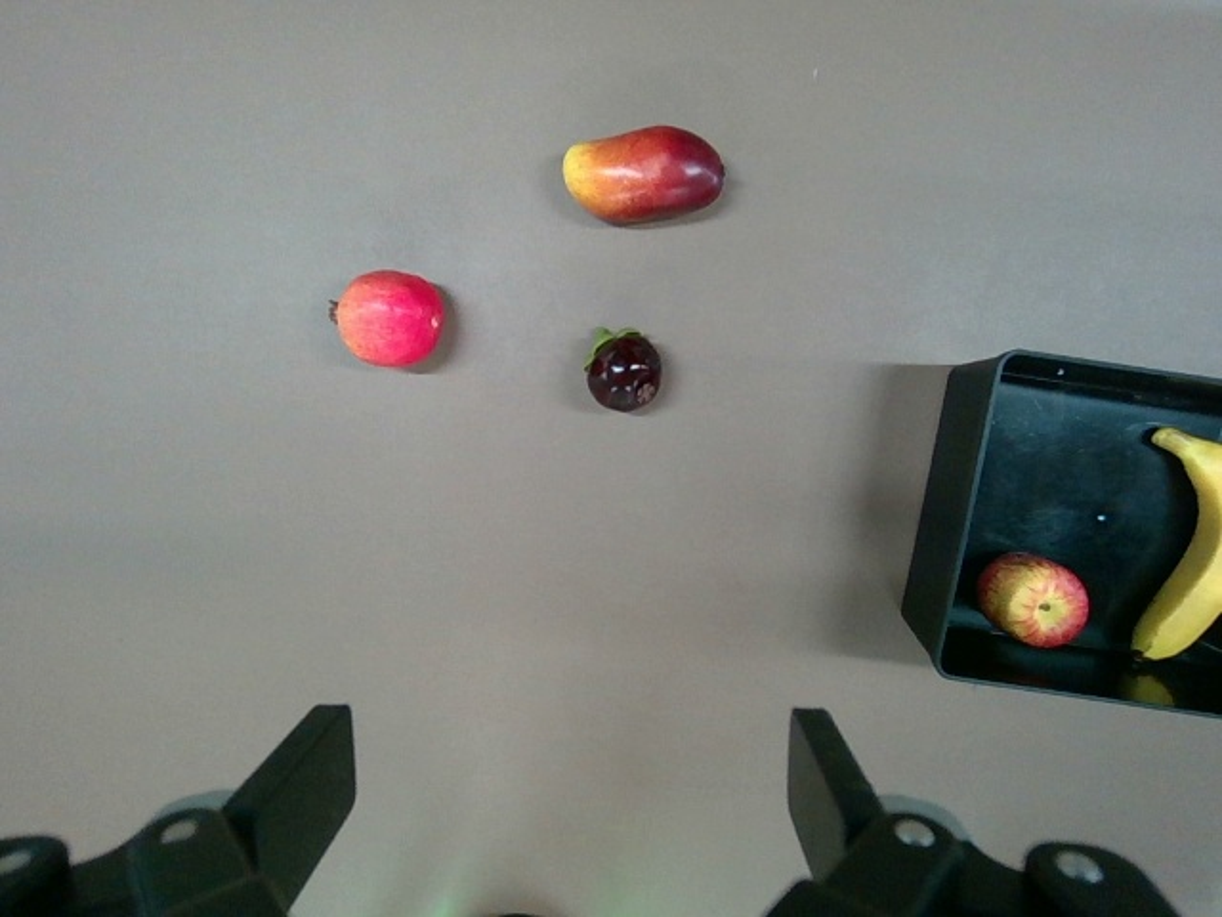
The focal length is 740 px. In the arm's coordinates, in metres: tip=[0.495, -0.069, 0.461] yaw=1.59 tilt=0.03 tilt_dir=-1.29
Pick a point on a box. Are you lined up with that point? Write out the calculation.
Box: at (970, 499)
Where the gripper would land: (623, 487)
Offset right in the picture ≈ 0.248 m
Offset up in the picture ≈ 0.001 m
Picture right, in the arm's axes = (cos(yaw), sin(yaw)) = (cos(1.59), sin(1.59)) = (-0.019, 1.000)
Picture up, in the arm's axes = (-sin(yaw), cos(yaw)) = (-1.000, -0.019)
Move = offset right × picture right + offset up × picture up = 0.248 × (-0.019, 1.000) + 0.001 × (-1.000, -0.019) = (-0.006, 0.248) m
Target = tip + move = (0.495, -0.069) + (-0.006, 0.248) = (0.489, 0.179) m
Distance to move = √((-0.006)² + 0.248²) = 0.248 m
Lined up (within 0.02 m)? 0.248 ≥ 0.02, so no
